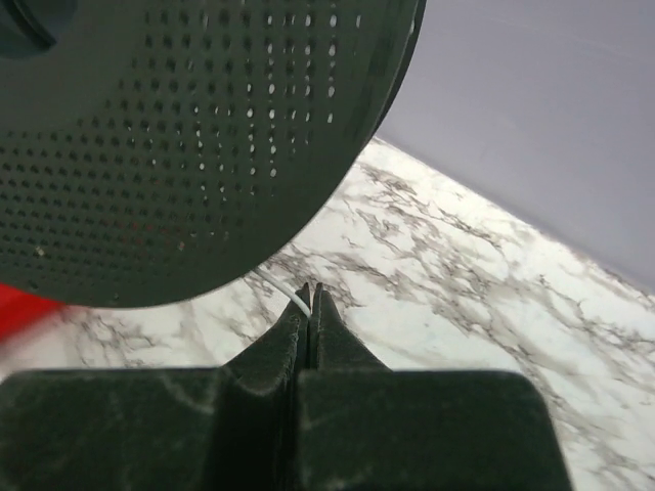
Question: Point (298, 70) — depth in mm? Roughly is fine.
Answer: approximately 89 mm

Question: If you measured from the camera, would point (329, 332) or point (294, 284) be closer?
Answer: point (329, 332)

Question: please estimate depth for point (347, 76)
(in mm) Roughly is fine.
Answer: approximately 88 mm

